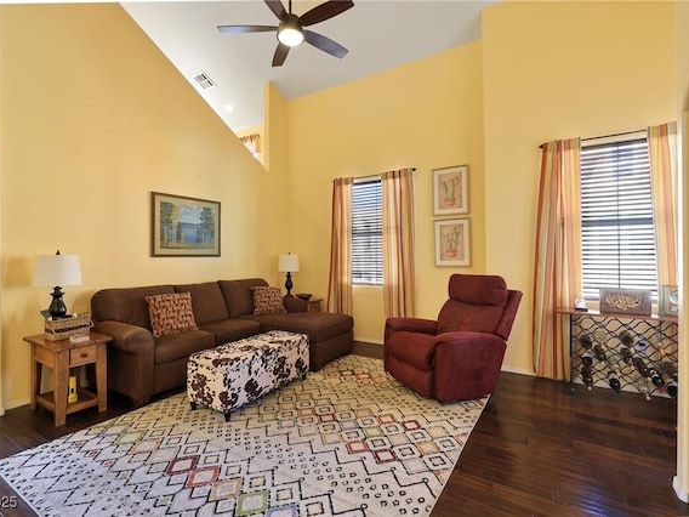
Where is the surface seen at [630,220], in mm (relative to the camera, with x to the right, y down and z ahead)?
(2683, -358, 3189)

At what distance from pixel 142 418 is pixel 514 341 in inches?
144

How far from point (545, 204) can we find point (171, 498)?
3.84 m

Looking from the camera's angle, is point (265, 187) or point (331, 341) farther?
point (265, 187)

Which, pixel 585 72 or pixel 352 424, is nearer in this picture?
pixel 352 424

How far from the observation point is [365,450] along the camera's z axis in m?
2.17

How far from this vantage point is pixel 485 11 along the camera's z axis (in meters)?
3.78

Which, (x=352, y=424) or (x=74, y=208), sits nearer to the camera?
(x=352, y=424)

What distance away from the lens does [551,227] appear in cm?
339

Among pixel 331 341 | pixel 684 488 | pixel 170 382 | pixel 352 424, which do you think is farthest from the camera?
pixel 331 341

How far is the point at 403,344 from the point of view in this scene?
10.2 ft

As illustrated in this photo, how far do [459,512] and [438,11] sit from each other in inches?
185

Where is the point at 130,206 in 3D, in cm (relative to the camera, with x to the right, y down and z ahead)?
(-237, -57, 362)

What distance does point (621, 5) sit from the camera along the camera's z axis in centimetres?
318

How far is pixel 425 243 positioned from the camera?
4577 mm

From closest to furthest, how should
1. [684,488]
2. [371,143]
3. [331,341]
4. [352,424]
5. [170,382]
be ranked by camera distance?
[684,488] → [352,424] → [170,382] → [331,341] → [371,143]

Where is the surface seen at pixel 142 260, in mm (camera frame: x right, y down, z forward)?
(-2308, 23, 3745)

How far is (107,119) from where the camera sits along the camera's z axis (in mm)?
3410

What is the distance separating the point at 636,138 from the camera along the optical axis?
3.12m

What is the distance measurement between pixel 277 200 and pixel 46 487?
442 centimetres

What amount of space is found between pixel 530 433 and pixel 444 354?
769mm

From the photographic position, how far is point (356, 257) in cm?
511

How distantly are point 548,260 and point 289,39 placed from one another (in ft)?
10.7
